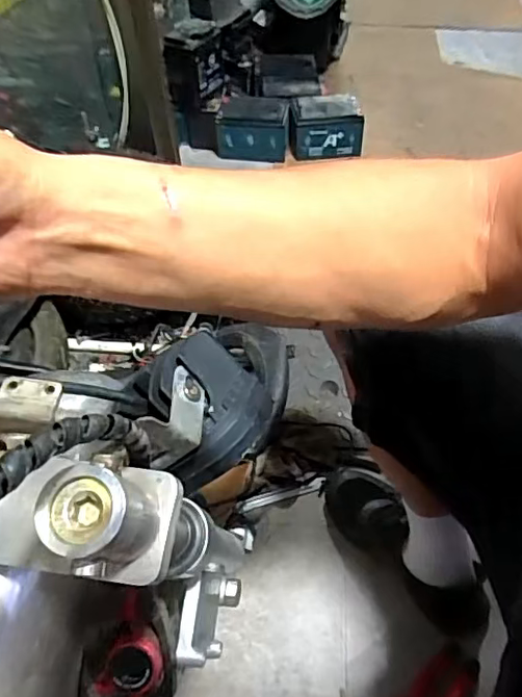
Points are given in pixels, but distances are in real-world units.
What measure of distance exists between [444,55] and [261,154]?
2.546ft

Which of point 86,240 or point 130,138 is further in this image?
point 130,138

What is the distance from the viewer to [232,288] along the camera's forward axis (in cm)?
32.0

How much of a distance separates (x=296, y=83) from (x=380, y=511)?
1008 millimetres

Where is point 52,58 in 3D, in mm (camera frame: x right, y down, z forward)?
(-411, -572, 1255)

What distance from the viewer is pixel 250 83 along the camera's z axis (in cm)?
149.4

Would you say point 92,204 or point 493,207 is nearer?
point 92,204

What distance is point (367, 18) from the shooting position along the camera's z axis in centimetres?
181.0

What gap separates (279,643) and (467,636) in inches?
10.04

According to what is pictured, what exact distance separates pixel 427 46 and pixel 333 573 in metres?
1.60

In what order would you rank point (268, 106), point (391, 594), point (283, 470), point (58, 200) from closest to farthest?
point (58, 200) → point (391, 594) → point (283, 470) → point (268, 106)

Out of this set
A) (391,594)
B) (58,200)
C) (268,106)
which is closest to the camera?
(58,200)

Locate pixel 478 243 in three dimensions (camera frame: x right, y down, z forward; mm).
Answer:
(127, -60, 338)

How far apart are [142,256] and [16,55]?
112.9 cm

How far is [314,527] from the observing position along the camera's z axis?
884 mm

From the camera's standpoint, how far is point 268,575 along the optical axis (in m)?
0.82

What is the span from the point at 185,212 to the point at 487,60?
1688mm

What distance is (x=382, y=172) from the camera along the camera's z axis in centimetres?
34.1

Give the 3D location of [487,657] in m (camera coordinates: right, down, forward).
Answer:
(0.291, 0.398, 0.701)

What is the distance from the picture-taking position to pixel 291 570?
0.83 metres

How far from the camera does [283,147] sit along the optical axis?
1334 mm

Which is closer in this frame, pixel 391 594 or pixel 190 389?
pixel 190 389

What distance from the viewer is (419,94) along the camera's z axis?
155.8 centimetres
